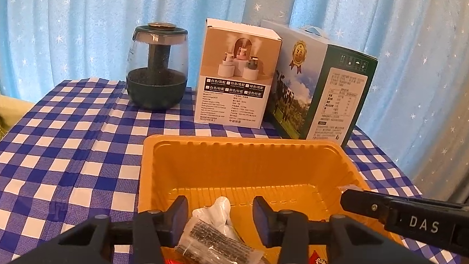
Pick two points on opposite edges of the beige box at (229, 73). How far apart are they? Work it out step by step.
Physical span ~ 13.3 cm
Opposite edges: (199, 69), (272, 80)
Span in the image = sqrt((272 - 199)**2 + (80 - 69)**2) = 74 px
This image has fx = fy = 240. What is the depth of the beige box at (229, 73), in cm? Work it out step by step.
Distance = focal length * physical span / span in the image = 240 * 13.3 / 74 = 43.1 cm
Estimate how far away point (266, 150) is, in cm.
30.7
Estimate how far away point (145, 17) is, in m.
0.63
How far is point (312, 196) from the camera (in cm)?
33.0
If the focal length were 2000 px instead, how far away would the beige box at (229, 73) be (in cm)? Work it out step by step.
Distance = focal length * physical span / span in the image = 2000 * 13.3 / 74 = 359.5 cm
